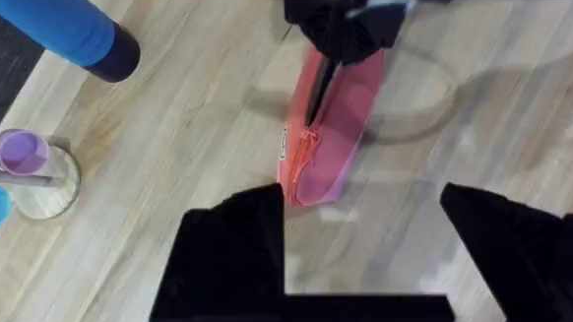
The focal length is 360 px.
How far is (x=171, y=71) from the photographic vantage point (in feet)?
1.60

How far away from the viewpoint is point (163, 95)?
0.48 m

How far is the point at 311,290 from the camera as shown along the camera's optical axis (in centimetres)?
41.6

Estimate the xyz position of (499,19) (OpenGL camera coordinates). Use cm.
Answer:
(25.1, 16.7, -42.8)

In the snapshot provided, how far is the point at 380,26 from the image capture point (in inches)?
9.72

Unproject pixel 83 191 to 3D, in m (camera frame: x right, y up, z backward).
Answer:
(-0.275, -0.041, -0.481)

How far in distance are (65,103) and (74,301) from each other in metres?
0.27

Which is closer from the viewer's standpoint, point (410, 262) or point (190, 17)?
point (410, 262)

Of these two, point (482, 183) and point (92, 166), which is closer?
point (482, 183)

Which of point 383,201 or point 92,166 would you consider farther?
point 92,166

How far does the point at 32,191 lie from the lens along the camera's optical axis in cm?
48.4

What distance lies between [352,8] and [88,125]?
0.41m

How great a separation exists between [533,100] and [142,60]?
49.1 centimetres

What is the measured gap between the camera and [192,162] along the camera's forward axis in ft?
1.52

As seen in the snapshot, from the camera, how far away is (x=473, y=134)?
0.41m

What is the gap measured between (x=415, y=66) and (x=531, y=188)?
0.613ft

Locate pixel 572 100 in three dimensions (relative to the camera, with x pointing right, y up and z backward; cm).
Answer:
(31.7, 6.6, -40.2)

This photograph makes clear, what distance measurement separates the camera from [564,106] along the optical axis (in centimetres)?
40.3

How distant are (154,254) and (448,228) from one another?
356 mm

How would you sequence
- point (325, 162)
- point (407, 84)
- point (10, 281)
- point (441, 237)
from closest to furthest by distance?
point (325, 162), point (441, 237), point (407, 84), point (10, 281)

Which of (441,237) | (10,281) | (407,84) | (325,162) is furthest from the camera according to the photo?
(10,281)

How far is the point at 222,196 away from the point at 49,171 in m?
0.25

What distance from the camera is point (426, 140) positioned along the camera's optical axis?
421mm
